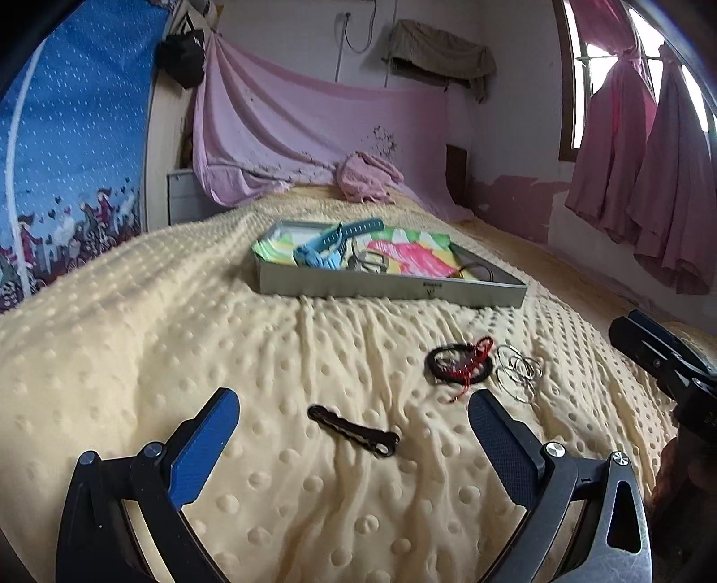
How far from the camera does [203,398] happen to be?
13.4cm

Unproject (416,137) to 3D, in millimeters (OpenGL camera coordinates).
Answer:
(423, 1203, -1581)

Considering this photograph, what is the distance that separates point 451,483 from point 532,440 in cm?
7.2

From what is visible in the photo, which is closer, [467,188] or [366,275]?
[366,275]

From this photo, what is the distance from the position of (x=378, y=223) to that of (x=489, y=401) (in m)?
0.264

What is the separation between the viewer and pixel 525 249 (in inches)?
40.19

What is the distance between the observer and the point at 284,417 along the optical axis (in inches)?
5.79

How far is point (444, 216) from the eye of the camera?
4.951 ft

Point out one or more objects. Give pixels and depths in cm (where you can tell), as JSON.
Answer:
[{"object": "cream dotted blanket", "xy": [157, 323], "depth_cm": 17.5}, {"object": "dark braided bracelet", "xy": [353, 430]}, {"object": "blue watch strap", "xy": [334, 244]}, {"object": "pale metal band", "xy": [369, 263]}]

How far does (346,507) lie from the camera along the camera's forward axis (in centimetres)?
11.3

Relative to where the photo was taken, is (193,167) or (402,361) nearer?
(402,361)

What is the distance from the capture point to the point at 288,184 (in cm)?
124.6

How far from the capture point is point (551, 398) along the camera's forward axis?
0.175 meters

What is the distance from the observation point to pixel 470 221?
1.494 m

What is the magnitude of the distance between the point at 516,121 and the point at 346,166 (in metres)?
1.121

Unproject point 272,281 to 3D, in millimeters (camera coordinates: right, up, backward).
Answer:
(-80, 31, -262)

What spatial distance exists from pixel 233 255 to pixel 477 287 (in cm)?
31.0

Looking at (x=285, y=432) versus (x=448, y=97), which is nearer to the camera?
(x=285, y=432)
